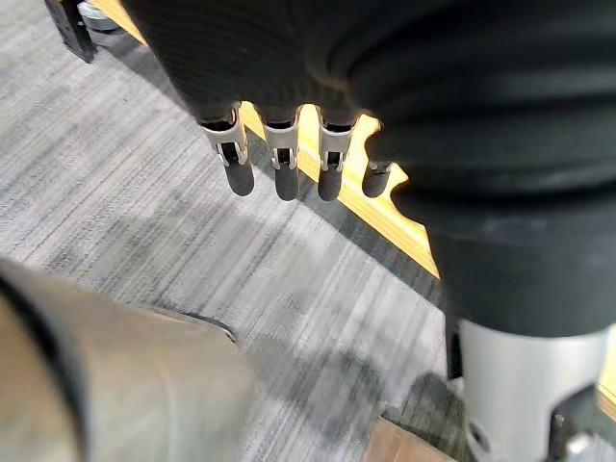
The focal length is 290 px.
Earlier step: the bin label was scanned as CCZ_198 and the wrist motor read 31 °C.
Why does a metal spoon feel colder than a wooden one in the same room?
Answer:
Metal conducts heat away from your skin faster than wood does, so it feels colder even at the same temperature.
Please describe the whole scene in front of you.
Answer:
My camera looks down past a dark robotic hand with silver-jointed fingers toward a grey, streaked floor. A yellow strip or edge runs diagonally behind the hand, and a large, blurry brownish-grey object fills the lower left. A bit of something brown shows at the bottom, and there is a dark object in the top left corner.
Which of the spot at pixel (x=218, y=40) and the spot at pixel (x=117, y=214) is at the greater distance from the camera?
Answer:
The spot at pixel (x=117, y=214)
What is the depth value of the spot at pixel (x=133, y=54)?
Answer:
~53.8 cm
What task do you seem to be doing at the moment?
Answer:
Unclear, possibly moving or reaching with the hand
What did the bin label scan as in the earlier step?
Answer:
The bin label was scanned as CCZ_198.
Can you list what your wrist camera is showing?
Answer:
I can see a black and silver robotic hand with several fingers, a streaked grey floor, a long yellow strip, a blurry brownish-grey object and a small piece of something brown at the bottom edge.
